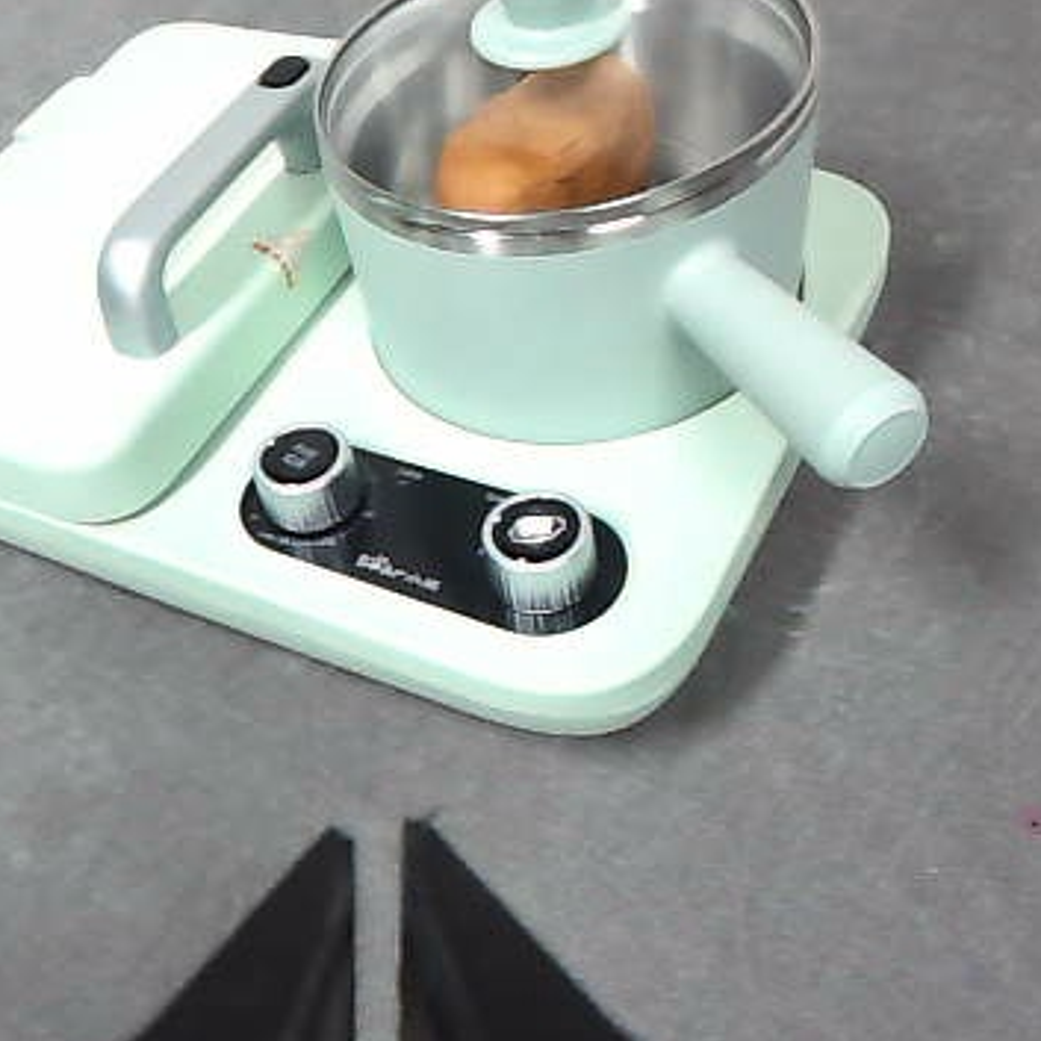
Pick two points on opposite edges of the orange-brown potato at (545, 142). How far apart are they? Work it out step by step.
Actual span ≈ 6.9 cm
Endpoints: (438, 168), (654, 116)
Span in pixels = √((654 − 438)² + (168 − 116)²) = 222 px
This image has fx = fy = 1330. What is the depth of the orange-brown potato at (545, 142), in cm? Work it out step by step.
Depth = focal length × actual span ÷ span in pixels = 1330 × 6.9 ÷ 222 = 41.3 cm
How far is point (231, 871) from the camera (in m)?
0.42
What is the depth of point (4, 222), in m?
0.53
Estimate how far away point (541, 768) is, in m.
0.43
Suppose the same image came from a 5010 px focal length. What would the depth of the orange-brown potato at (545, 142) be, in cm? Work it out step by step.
Depth = focal length × actual span ÷ span in pixels = 5010 × 6.9 ÷ 222 = 155.7 cm
